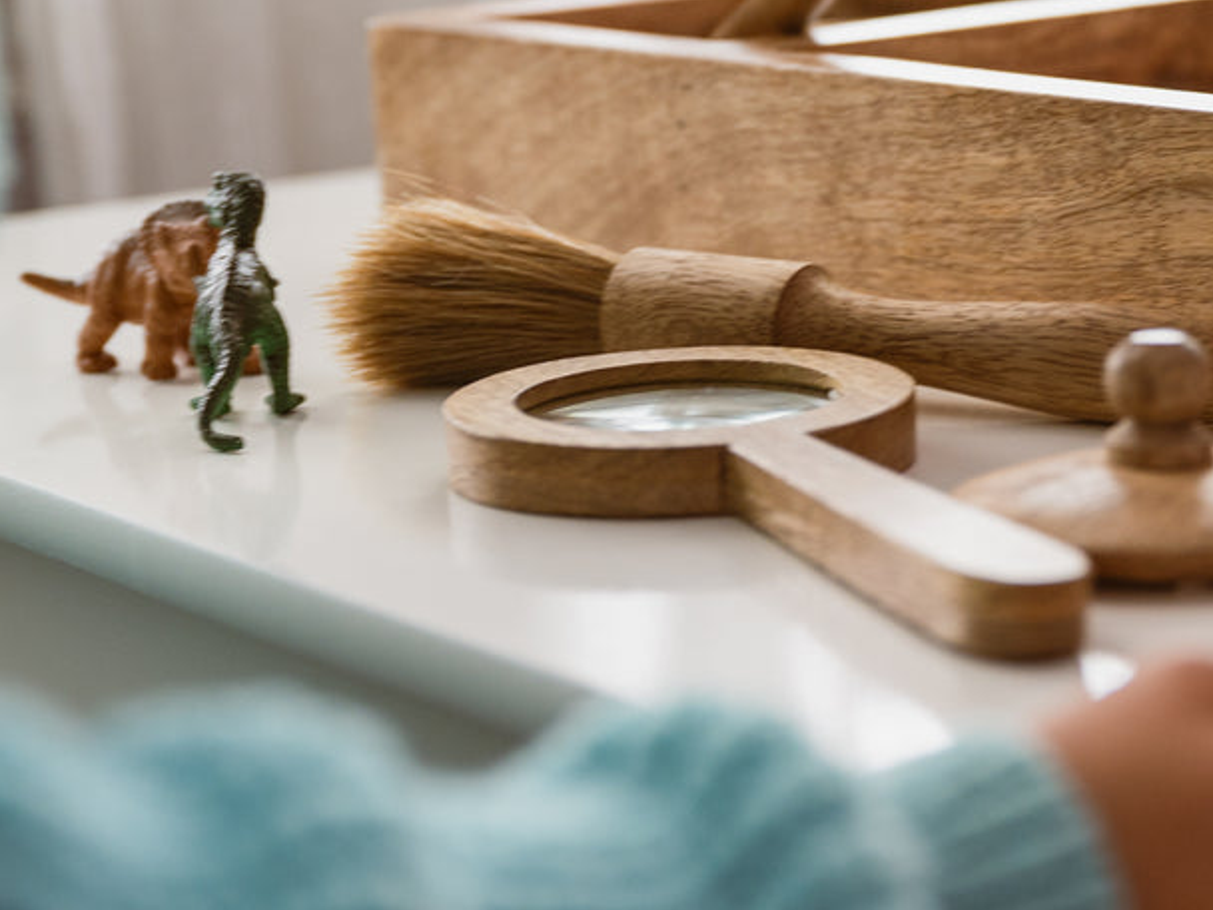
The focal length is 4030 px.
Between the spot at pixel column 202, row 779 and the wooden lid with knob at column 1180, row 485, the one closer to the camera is the spot at pixel column 202, row 779.
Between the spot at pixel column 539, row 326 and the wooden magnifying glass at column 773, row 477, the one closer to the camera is the wooden magnifying glass at column 773, row 477.
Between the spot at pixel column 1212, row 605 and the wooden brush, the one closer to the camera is the spot at pixel column 1212, row 605.
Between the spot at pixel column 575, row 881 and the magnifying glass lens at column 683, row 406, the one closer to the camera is the spot at pixel column 575, row 881.
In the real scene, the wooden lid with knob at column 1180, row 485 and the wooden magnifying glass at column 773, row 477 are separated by 75 millimeters, point to point.
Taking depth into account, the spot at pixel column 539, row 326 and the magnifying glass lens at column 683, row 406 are 68 millimeters apart.
